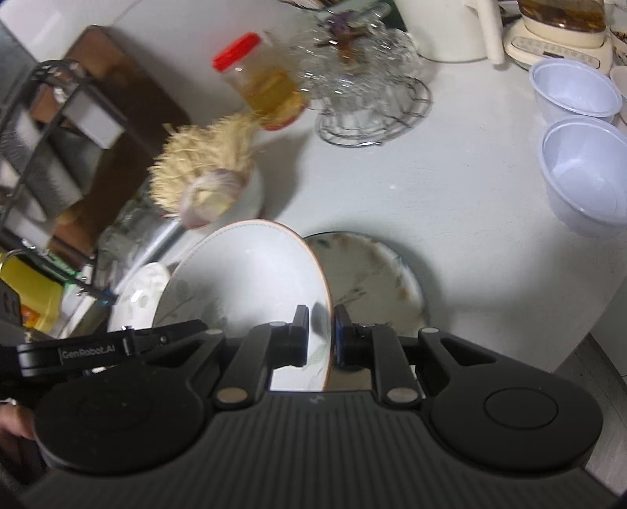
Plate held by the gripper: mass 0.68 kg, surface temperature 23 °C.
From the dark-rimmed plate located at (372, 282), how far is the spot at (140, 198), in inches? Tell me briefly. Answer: Just about 16.9 in.
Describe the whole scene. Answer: A black two-jawed gripper reaches over a white countertop and holds a white plate with a brownish rim upright, with another plate lying behind it. Around them are a jar of amber contents, a wire rack of clear glassware, two pale plastic bowls and a bundle of pale sticks. A dark rack with kitchen items stands on the left.
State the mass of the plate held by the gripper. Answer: The plate's mass is 0.68 kg.
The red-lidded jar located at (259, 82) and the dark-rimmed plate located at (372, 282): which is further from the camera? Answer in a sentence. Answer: It would be the red-lidded jar.
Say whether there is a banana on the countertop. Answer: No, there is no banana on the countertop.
